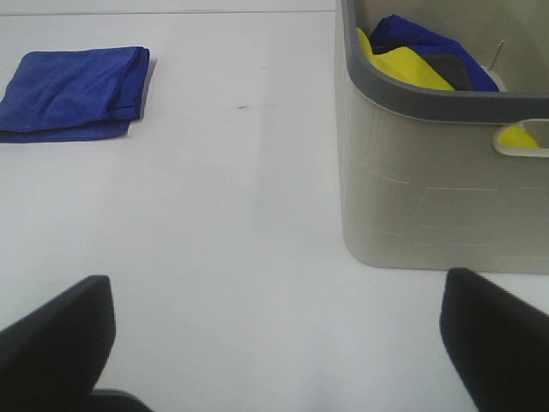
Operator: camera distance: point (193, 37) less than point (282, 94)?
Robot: no
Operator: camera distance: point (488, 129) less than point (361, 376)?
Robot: yes
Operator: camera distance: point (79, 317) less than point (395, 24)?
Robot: yes
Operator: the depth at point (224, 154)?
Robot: 49.8 centimetres
